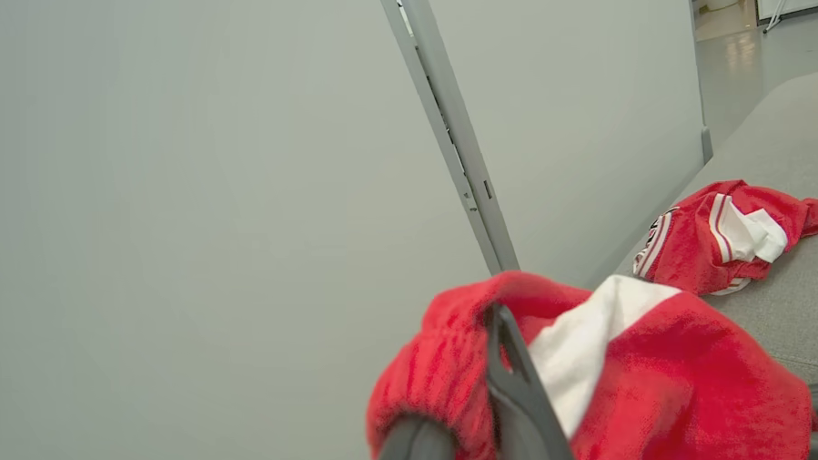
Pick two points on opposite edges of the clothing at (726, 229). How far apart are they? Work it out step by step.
Real size ~ 12.3 cm
Edge pixels: (703, 189), (755, 279)
Size in the image = sqrt((755 - 703)**2 + (279 - 189)**2) = 104 px
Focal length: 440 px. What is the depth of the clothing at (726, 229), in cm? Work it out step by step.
Depth = focal length * real size / size in the image = 440 * 12.3 / 104 = 52.0 cm
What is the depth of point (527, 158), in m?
0.881
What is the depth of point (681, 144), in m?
1.313
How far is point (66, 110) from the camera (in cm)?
40.7
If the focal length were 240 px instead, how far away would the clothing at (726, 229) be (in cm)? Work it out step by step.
Depth = focal length * real size / size in the image = 240 * 12.3 / 104 = 28.4 cm
